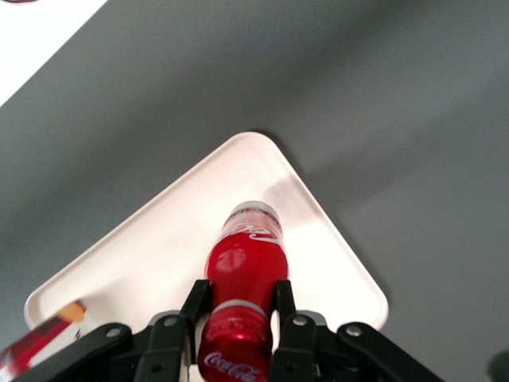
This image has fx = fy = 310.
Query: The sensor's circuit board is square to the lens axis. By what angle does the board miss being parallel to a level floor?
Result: 10°
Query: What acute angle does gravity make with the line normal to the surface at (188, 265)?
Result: 1°
